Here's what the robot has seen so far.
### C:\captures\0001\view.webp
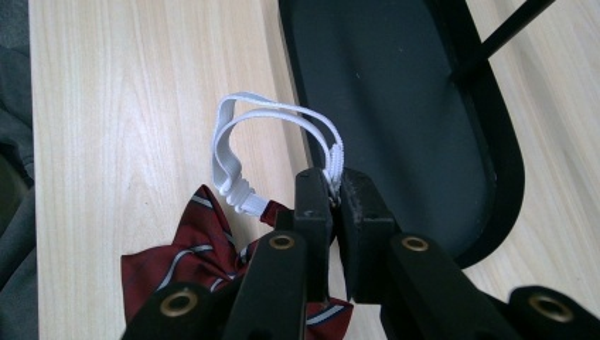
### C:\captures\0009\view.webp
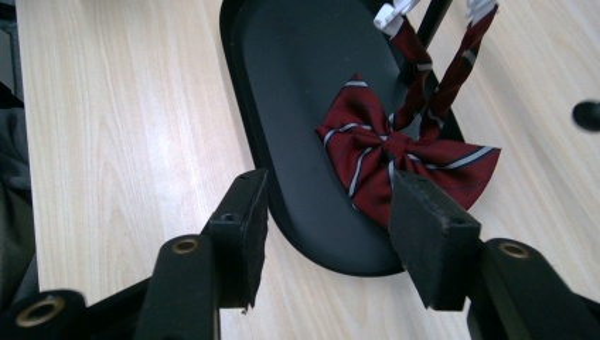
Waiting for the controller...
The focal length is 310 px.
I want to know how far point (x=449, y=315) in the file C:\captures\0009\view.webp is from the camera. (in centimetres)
The estimated depth of point (x=449, y=315) in the file C:\captures\0009\view.webp from the camera is 22.7 cm.
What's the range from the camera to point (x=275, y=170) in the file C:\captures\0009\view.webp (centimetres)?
Seen from the camera, point (x=275, y=170) in the file C:\captures\0009\view.webp lies at a depth of 26.0 cm.
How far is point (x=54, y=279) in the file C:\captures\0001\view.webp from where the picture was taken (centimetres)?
The distance between the camera and point (x=54, y=279) in the file C:\captures\0001\view.webp comes out to 21.2 cm.
